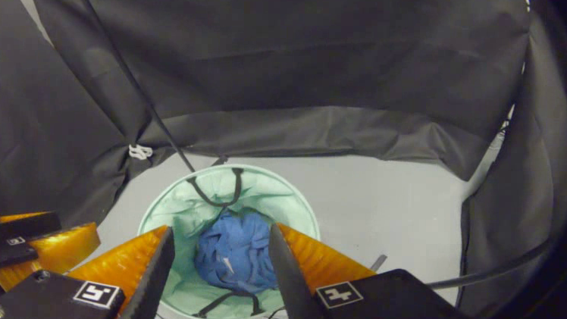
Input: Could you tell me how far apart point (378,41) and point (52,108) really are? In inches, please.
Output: 47.3 in
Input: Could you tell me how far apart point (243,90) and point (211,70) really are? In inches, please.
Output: 5.8 in
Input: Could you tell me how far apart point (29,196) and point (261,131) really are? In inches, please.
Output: 46.2 in
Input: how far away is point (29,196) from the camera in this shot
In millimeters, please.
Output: 630 mm
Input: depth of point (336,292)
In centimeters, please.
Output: 7.9 cm
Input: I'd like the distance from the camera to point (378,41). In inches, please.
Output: 24.3 in
